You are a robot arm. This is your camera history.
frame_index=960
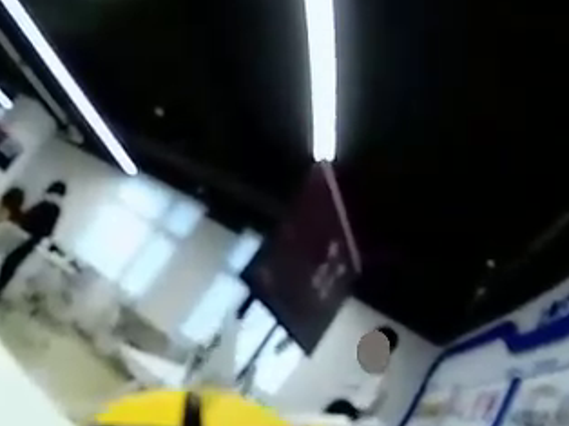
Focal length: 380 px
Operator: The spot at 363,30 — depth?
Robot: 1.98 m
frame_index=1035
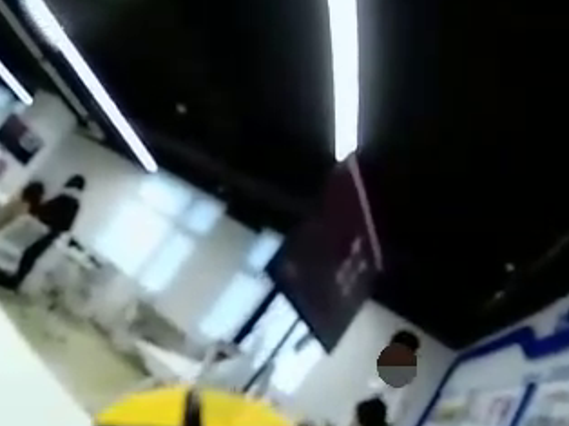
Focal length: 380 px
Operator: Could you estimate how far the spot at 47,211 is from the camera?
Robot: 2.78 m
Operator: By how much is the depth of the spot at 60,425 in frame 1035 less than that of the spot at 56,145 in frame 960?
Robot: 4.84 m
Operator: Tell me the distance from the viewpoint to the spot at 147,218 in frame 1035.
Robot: 5.00 m
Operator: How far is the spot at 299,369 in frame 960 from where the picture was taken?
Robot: 4.10 m
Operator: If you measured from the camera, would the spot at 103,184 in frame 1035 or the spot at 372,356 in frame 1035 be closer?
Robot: the spot at 372,356 in frame 1035
